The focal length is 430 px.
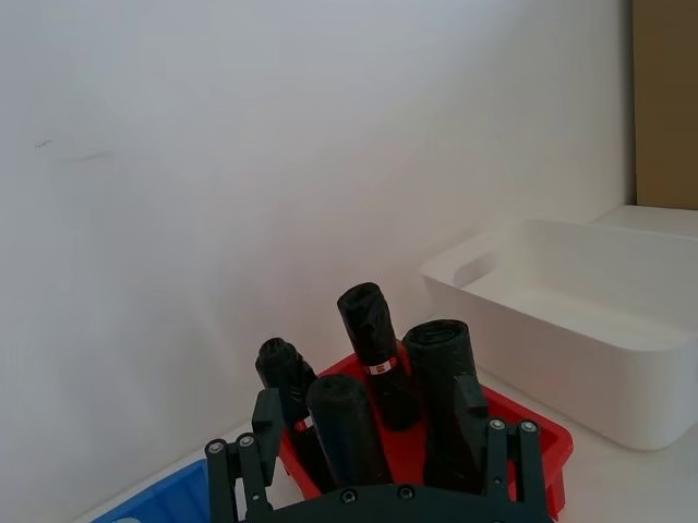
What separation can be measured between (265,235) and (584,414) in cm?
37.6

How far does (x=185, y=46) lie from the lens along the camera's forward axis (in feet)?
1.429

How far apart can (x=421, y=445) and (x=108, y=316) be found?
34.6 centimetres

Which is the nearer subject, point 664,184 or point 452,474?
point 452,474

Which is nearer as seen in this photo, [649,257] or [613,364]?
[613,364]

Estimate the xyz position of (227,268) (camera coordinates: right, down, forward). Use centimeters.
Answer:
(-14.2, 1.5, 49.5)

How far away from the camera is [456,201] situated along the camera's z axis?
64.4 cm

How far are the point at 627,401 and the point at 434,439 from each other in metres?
0.156

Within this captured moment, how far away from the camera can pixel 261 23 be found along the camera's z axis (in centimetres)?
46.6

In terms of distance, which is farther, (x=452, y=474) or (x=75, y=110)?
(x=75, y=110)

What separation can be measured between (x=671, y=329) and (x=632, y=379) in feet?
0.674

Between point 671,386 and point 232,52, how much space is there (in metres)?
0.502

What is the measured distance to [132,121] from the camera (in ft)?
1.391

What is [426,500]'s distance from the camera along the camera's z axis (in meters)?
0.129

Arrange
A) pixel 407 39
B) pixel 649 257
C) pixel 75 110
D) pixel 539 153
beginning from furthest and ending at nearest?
pixel 539 153
pixel 407 39
pixel 649 257
pixel 75 110

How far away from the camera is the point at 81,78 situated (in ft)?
1.306

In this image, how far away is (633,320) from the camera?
0.502m

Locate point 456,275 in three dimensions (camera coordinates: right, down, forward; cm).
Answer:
(14.2, 2.6, 58.0)

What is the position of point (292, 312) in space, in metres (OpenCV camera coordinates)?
(-0.074, 0.072, 0.546)

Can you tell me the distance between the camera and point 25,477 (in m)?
0.429

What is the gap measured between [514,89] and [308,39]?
1.132 feet

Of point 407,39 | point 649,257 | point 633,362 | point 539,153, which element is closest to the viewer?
point 633,362

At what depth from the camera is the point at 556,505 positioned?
32.1cm
